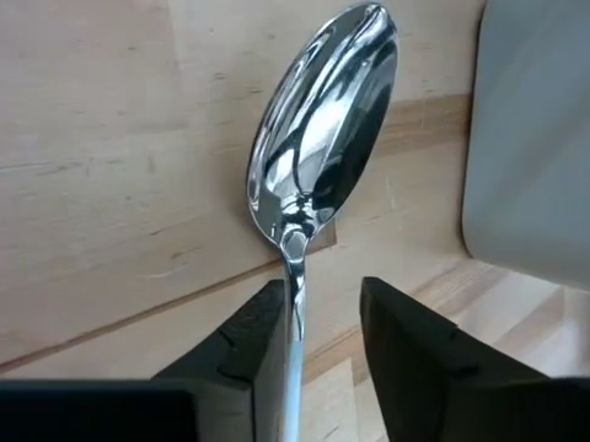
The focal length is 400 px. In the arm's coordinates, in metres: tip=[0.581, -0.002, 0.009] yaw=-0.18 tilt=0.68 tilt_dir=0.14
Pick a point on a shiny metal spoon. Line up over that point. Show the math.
Shiny metal spoon: pixel (323, 117)
Going straight down, the gripper lands at: (294, 283)
Offset right in the image ≈ 0.000 m
Offset up in the image ≈ 0.048 m
Image right, in the arm's axes = (cos(yaw), sin(yaw)) = (cos(-0.18), sin(-0.18)) = (0.984, -0.179)
Image up, in the arm's axes = (-sin(yaw), cos(yaw)) = (0.179, 0.984)
Move = offset right · image right + offset up · image up = 0.000 · (0.984, -0.179) + 0.048 · (0.179, 0.984) = (0.009, 0.047) m
New position = tip + move = (0.581, -0.002) + (0.009, 0.047) = (0.590, 0.045) m
Length of the move = √(0.009² + 0.047²) = 0.048 m
Already lined up (within 0.02 m)? 0.048 ≥ 0.02, so no
